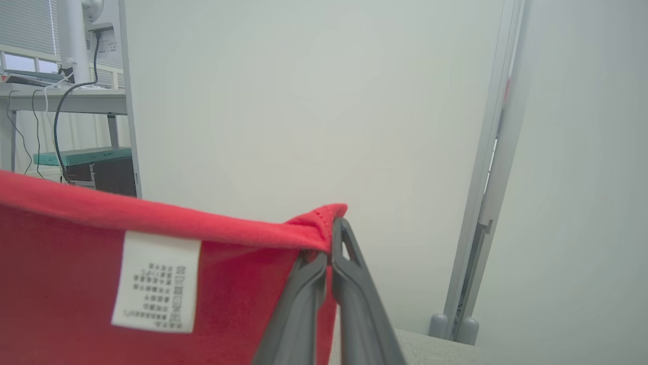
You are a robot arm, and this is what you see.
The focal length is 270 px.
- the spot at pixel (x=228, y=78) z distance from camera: 69.9 centimetres
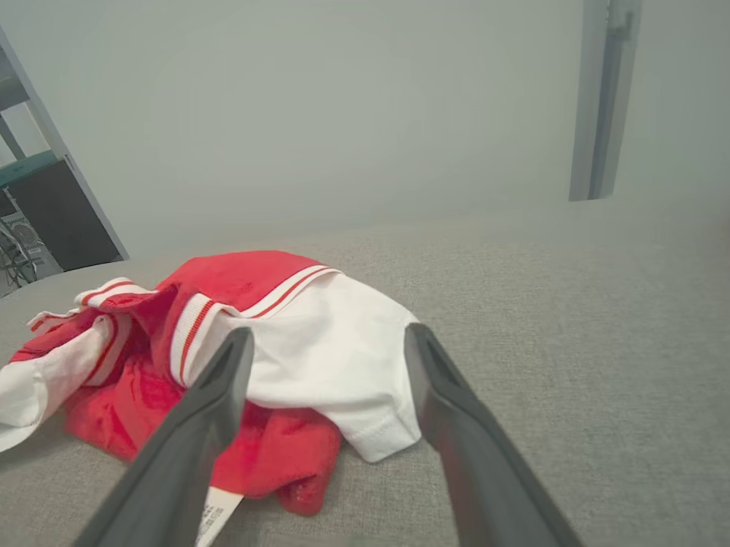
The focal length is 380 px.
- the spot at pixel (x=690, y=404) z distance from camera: 17.3 centimetres
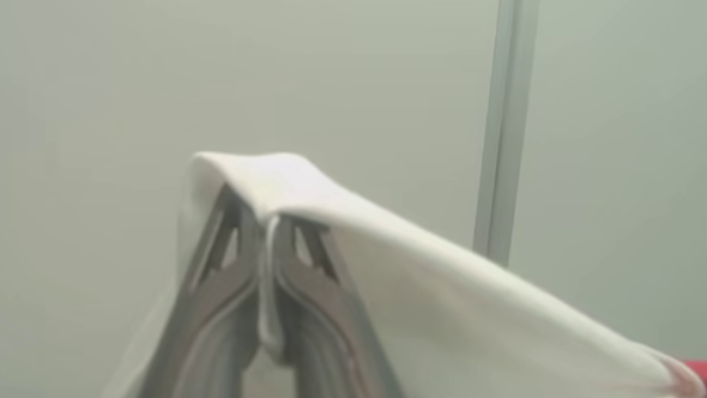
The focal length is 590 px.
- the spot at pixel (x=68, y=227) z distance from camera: 64.0 centimetres
